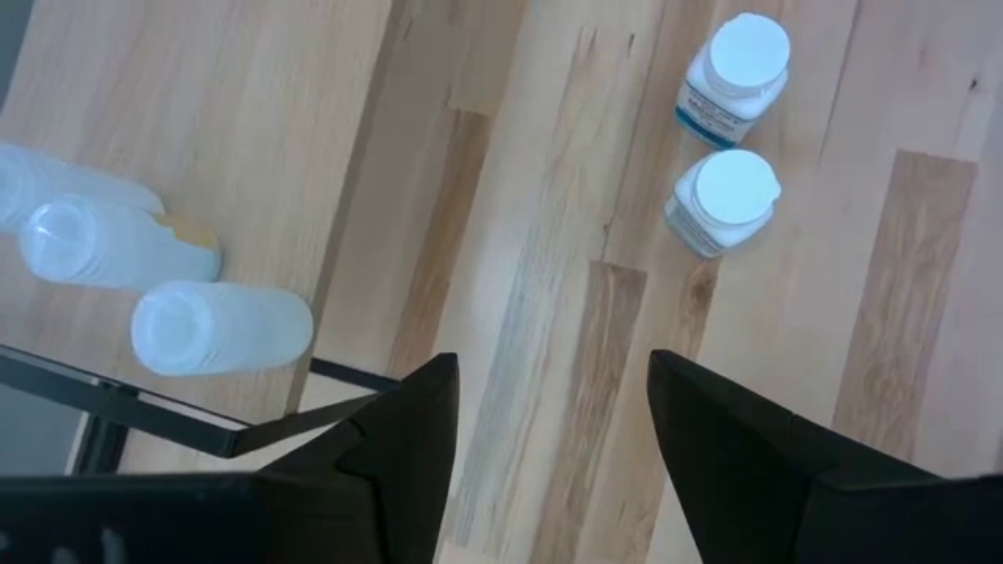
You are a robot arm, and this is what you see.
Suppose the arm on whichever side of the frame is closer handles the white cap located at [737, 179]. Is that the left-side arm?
no
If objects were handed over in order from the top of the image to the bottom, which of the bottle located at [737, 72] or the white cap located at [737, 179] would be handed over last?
the white cap
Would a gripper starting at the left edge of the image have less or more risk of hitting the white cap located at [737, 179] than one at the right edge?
less
